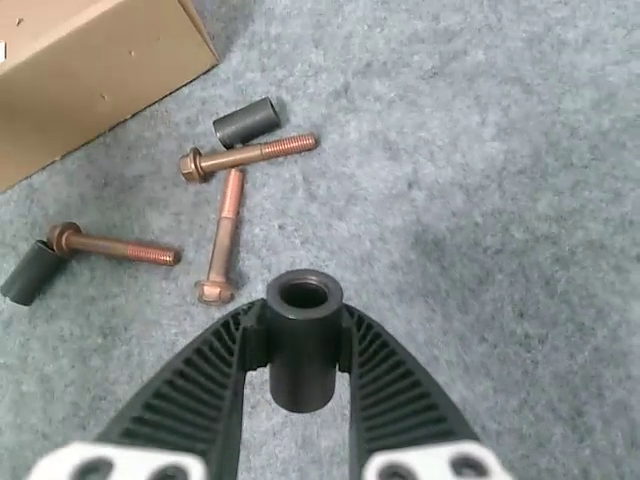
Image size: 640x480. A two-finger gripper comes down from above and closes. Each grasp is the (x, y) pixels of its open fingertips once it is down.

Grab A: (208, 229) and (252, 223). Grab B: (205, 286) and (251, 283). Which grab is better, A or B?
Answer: A

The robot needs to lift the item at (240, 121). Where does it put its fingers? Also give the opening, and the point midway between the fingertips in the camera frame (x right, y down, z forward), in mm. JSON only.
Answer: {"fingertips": [[199, 212], [265, 238]], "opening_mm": 43, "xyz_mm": [-54, -8, 246]}

